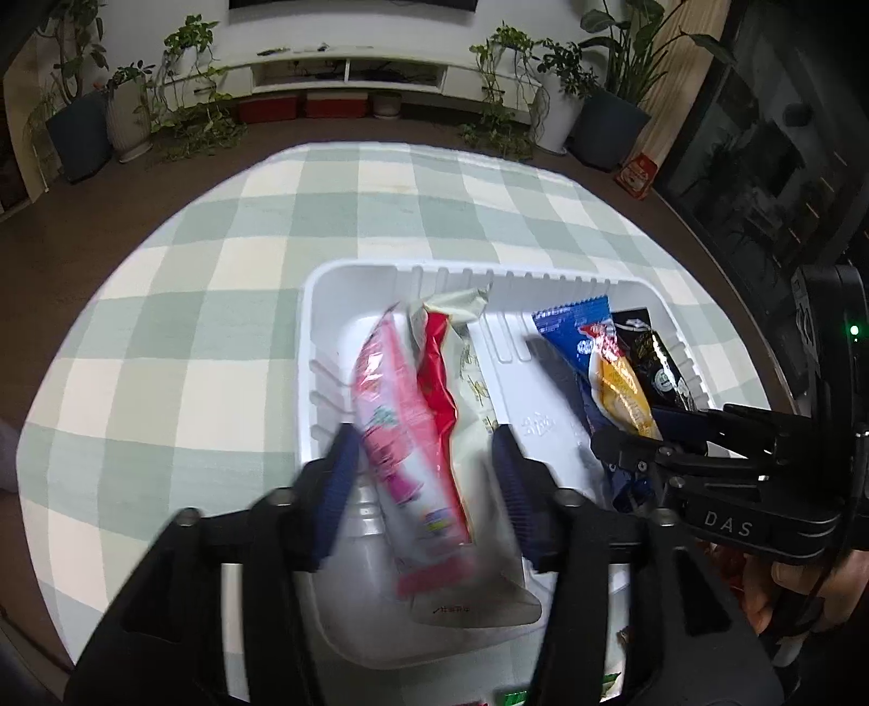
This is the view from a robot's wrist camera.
> Sweeping the gripper from the image's left edge toward its right edge, which object does it meet first, the pink packet located at (427, 530) or the black packet located at (659, 376)?
a. the pink packet
b. the black packet
a
> If the pink packet located at (427, 530) stays put and the black packet located at (659, 376) is nudged sideways toward it, is the black packet located at (659, 376) nudged right or left?
a. left
b. right
a
> If the gripper traveled in a straight line from the camera to each object, which trip would be longer, the black packet located at (659, 376) or the pink packet located at (427, 530)?
a. the pink packet
b. the black packet
b
